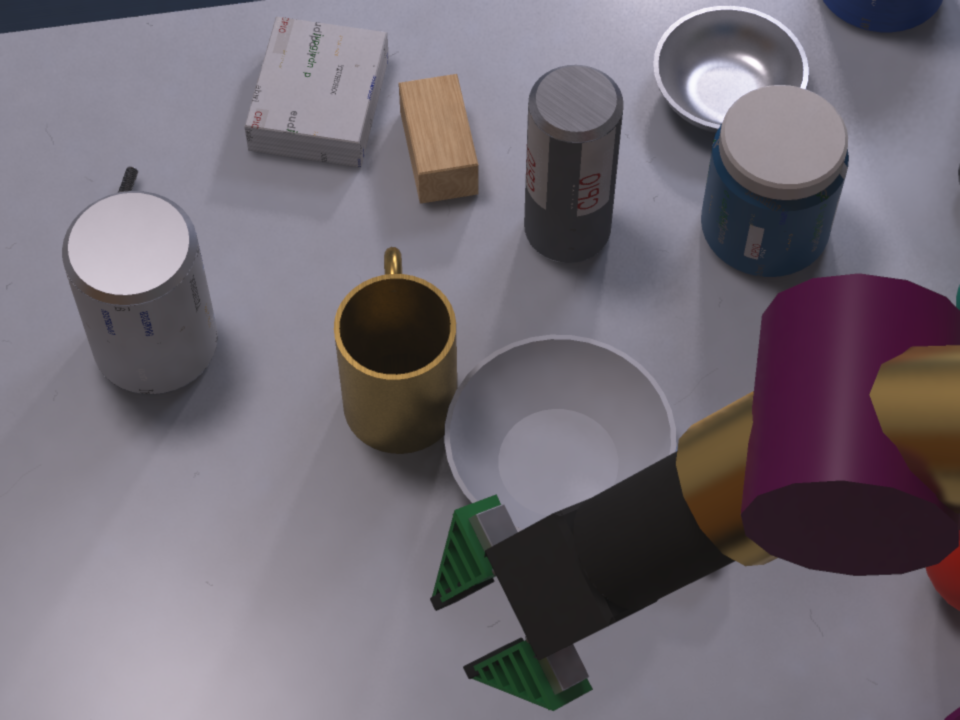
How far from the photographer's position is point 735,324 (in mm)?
1242

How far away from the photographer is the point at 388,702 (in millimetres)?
1127

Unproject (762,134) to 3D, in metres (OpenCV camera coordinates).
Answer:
(0.161, -0.129, 1.191)

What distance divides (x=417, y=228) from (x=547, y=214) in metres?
0.096

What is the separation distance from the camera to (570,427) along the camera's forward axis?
3.951ft

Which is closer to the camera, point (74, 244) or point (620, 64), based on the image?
point (74, 244)

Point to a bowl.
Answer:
(554,424)

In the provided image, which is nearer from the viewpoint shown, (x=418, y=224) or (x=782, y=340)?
(x=782, y=340)

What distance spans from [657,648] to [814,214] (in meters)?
0.266

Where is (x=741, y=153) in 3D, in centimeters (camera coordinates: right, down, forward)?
(14.8, -11.7, 118.4)

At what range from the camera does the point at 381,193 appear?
1288 mm

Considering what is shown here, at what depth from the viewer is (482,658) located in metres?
0.981

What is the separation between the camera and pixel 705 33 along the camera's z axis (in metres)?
1.331

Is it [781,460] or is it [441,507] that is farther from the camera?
[441,507]

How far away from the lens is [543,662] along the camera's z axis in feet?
3.142

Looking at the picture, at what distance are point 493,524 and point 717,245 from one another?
0.343 meters

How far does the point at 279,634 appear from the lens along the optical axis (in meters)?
1.146

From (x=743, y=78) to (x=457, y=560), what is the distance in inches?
18.79
